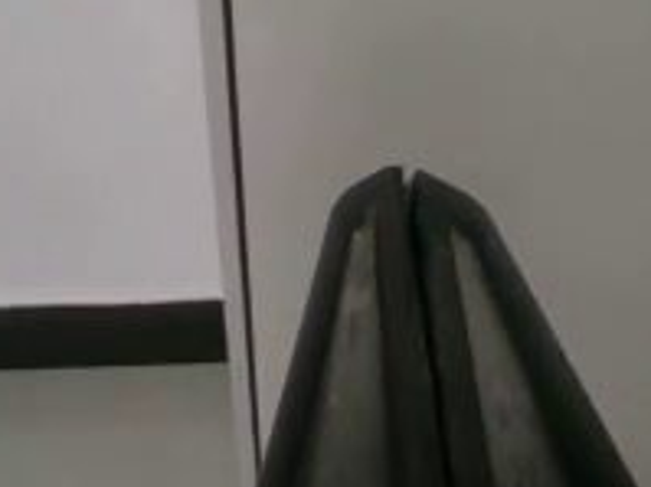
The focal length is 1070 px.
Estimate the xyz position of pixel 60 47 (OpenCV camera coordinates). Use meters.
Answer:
(-0.207, -0.152, 0.828)

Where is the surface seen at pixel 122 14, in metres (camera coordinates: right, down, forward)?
(-0.155, -0.173, 0.813)

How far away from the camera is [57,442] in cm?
98.4

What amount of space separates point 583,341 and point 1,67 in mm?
495

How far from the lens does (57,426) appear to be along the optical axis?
995 mm

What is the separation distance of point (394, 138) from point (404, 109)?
0.02 metres

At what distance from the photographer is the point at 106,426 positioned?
99.6cm

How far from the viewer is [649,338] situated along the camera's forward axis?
63.6 cm

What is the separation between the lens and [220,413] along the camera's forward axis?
3.307 feet

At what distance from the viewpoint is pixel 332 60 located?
484 millimetres

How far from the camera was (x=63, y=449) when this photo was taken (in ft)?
3.21

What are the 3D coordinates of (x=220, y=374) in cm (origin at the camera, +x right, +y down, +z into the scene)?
(-10.3, 12.6, 103.4)

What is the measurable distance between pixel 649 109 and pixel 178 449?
60.0 centimetres

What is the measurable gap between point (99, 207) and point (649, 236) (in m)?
0.51

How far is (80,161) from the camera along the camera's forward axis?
90.0 cm

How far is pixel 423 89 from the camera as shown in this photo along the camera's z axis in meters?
0.50
